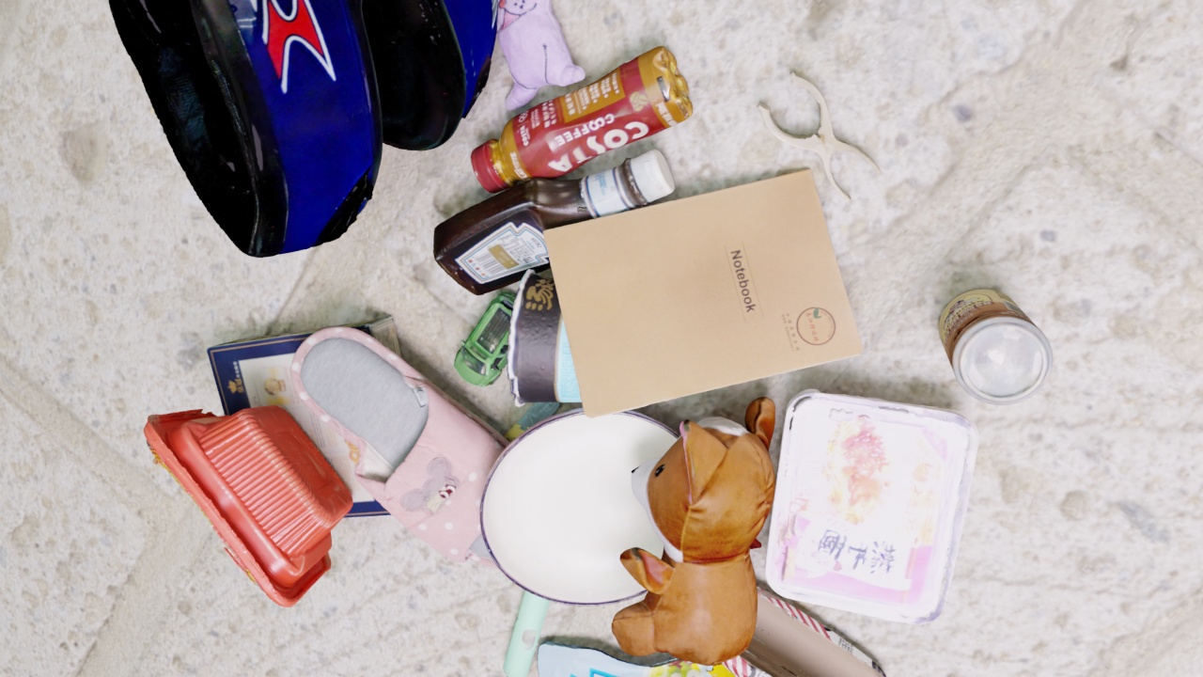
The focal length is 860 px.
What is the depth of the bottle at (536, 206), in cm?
68.3
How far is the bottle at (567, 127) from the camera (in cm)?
66.8
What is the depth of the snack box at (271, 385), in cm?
81.1
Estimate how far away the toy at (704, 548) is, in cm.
66.2
